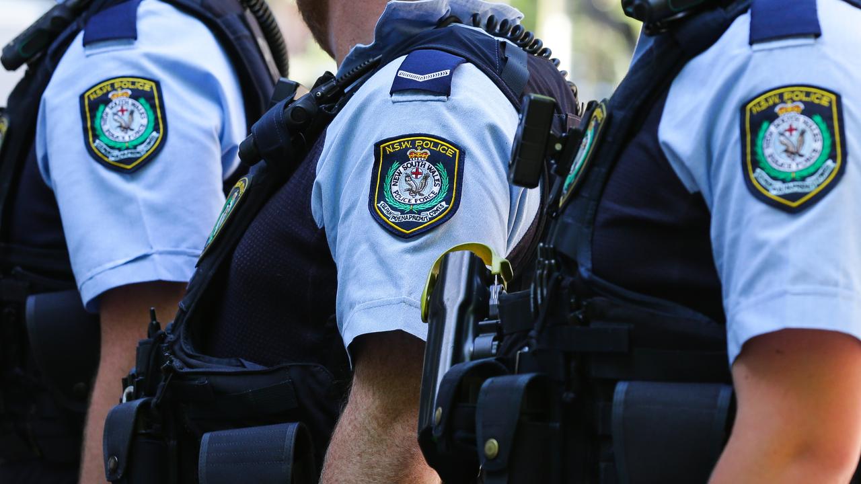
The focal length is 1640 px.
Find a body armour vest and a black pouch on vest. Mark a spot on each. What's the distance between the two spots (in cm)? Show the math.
Body armour vest: at (298, 276), depth: about 152.2 cm
Black pouch on vest: at (64, 345), depth: about 184.1 cm
Gap in the image plane: about 30.1 cm
Depth gap = 184.1 - 152.2 = 31.9 cm
Total distance = sqrt(gap in the image plane^2 + depth gap^2) = sqrt(30.1^2 + 31.9^2) = 43.9 cm
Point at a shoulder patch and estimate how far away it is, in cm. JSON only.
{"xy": [793, 146], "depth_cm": 115.7}
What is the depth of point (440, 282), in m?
1.409
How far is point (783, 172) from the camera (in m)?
1.154
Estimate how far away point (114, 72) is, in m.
1.758
